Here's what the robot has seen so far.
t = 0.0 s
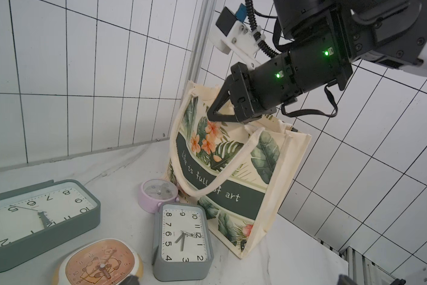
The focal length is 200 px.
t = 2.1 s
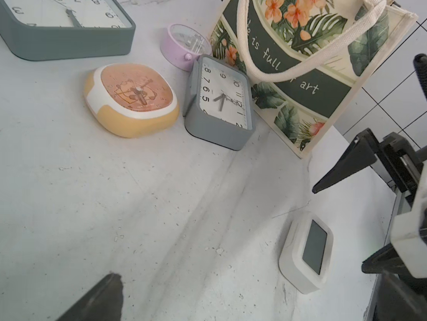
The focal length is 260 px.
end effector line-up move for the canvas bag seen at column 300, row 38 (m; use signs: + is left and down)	-0.087, -0.037
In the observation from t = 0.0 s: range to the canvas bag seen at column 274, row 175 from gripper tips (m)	0.281
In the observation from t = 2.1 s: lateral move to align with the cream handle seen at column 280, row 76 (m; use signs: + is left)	-0.058
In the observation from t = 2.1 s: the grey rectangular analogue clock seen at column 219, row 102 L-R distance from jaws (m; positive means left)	0.036
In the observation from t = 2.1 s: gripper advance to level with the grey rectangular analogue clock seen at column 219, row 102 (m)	0.303
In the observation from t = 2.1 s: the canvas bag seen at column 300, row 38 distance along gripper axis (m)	0.350
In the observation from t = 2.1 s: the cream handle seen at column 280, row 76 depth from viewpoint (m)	0.403
